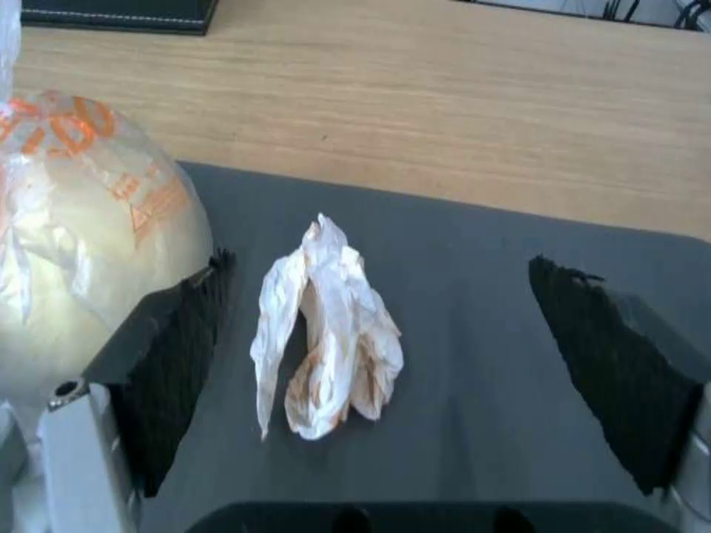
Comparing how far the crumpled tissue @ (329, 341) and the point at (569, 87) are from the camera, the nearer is the crumpled tissue @ (329, 341).
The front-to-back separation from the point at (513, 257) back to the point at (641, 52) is 16.6 centimeters.
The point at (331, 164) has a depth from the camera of 23.5 centimeters.
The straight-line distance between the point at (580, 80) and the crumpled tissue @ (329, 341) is 32.5 centimeters.
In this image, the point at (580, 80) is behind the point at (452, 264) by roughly 12.6 centimeters.
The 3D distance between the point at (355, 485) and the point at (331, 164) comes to 14.9 centimeters.
